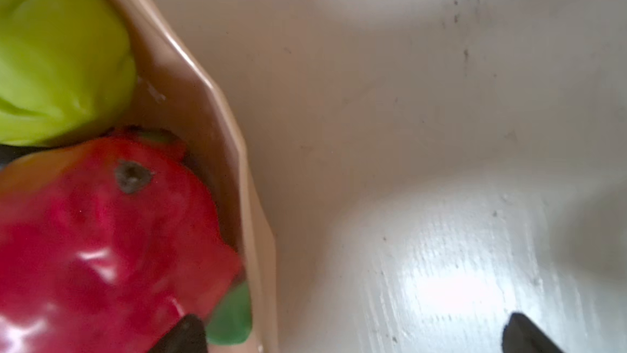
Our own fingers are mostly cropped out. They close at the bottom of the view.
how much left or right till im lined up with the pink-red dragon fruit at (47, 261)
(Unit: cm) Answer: It comes to 7.9 centimetres left.
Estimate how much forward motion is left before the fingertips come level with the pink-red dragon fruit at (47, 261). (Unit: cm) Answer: About 1.0 centimetres, forward only.
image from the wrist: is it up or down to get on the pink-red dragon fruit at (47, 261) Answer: In the picture, up.
